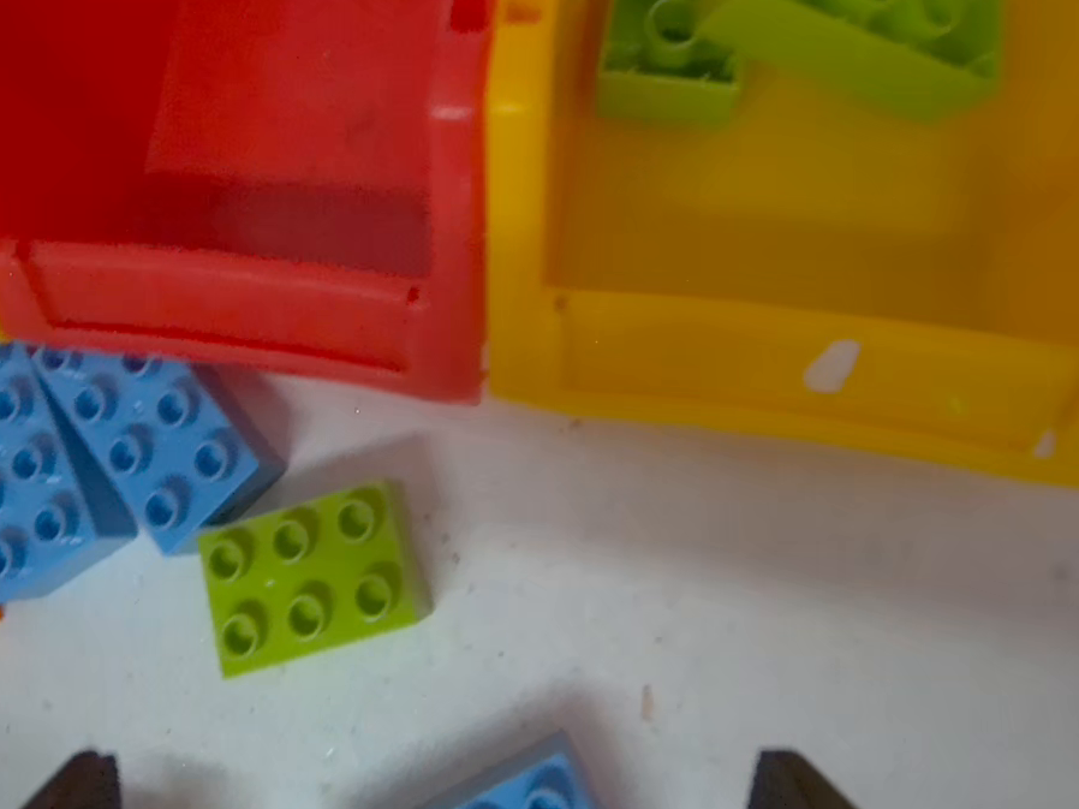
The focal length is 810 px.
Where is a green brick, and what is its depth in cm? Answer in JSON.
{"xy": [314, 576], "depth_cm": 18.9}
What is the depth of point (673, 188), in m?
0.21
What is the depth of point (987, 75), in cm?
17.8
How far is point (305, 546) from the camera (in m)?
0.19
